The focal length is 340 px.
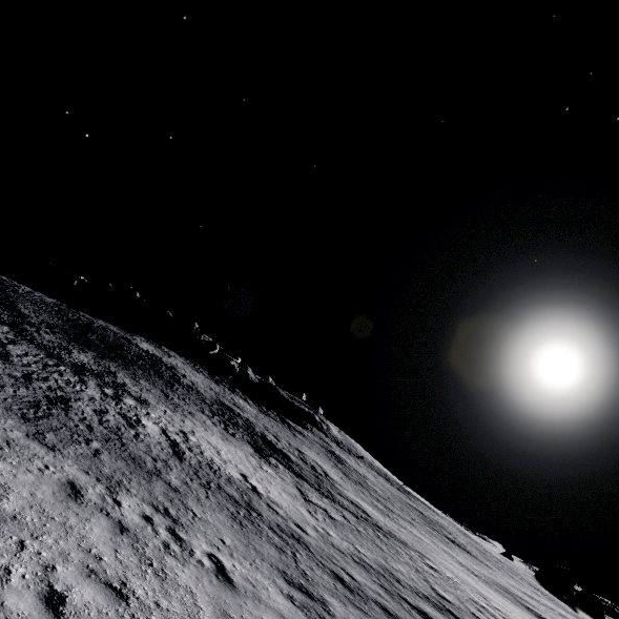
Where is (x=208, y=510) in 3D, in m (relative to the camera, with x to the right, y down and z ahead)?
(-3.39, 6.78, 11.10)

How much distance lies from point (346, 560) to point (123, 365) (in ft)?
80.2

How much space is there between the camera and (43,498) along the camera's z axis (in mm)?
6775

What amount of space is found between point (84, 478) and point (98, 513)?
1.74m

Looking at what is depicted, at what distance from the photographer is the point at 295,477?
84.9 ft

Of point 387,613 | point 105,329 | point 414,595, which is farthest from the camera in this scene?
point 105,329

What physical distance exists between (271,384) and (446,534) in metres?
42.0

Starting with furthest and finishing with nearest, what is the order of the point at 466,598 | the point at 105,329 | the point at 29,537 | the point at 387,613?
1. the point at 105,329
2. the point at 466,598
3. the point at 387,613
4. the point at 29,537

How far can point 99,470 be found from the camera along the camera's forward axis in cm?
961

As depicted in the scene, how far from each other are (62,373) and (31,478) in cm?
1319

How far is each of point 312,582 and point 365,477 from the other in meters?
42.8

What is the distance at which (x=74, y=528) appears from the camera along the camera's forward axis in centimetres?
636

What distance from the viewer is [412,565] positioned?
19.3 meters

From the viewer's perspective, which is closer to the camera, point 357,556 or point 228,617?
point 228,617

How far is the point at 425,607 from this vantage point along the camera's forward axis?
13.4 meters

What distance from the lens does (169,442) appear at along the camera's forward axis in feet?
53.5

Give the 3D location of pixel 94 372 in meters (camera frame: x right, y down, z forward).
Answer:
(-14.42, 4.32, 22.35)

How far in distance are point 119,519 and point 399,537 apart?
25753 millimetres

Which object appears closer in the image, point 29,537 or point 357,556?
point 29,537

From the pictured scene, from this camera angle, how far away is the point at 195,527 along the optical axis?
31.0 feet

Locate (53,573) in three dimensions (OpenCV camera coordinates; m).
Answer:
(-3.89, 4.02, 4.99)

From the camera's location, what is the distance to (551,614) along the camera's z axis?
32921 millimetres

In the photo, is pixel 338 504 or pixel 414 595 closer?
pixel 414 595
